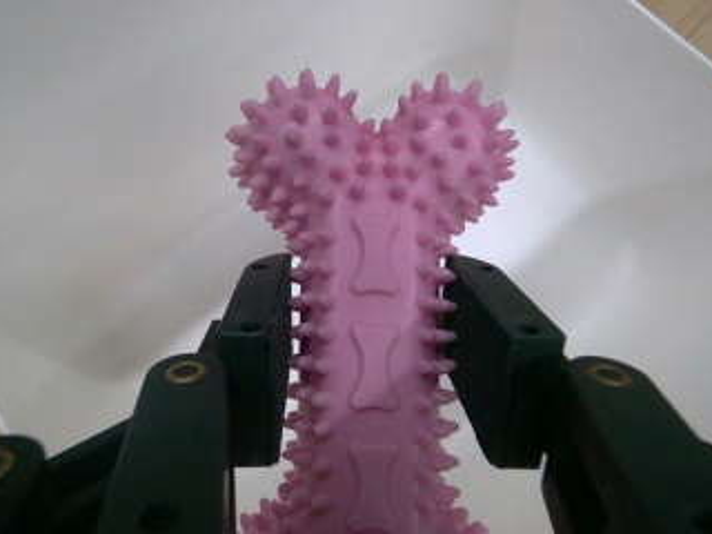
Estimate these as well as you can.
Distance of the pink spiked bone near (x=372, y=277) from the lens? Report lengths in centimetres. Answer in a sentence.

The camera is separated from the pink spiked bone near (x=372, y=277) by 7.6 centimetres.

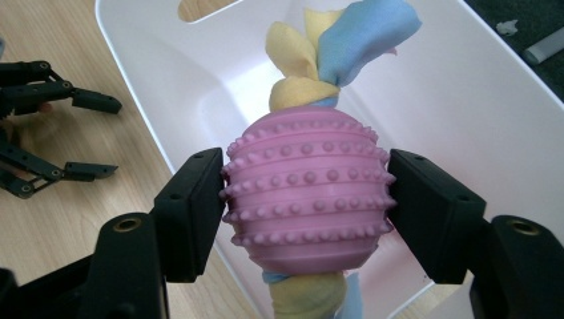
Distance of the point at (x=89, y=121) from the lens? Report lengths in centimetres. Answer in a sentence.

The camera is separated from the point at (x=89, y=121) by 29.7 centimetres.

